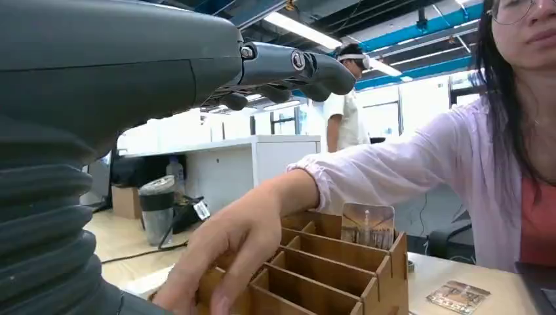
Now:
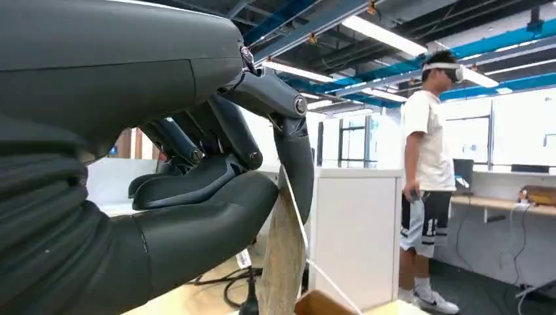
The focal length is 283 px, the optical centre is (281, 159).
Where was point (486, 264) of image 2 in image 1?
[402, 223]
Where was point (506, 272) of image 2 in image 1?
[415, 226]
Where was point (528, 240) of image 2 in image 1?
[428, 200]
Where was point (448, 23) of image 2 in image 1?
[356, 20]
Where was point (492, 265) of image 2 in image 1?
[406, 223]
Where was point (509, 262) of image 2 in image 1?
[417, 216]
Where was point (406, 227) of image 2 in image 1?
hidden
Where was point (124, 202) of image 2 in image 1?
hidden
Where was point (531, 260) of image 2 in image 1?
[432, 214]
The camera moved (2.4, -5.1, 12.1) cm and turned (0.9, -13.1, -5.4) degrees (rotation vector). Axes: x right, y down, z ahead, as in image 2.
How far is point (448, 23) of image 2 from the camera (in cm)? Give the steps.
Match in image 1: (356, 20)
Lens distortion: small
Corrected for the turn = (356, 20) rotated by (-0.9, 13.1, 5.4) degrees = (444, 24)
Disparity in x = 444 - 448 = -4 px, too small to triangulate
Estimated depth ≈ 325.3 cm
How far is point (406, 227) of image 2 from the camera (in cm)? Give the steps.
Match in image 1: hidden, so can't triangulate
Estimated depth ≈ 176.2 cm
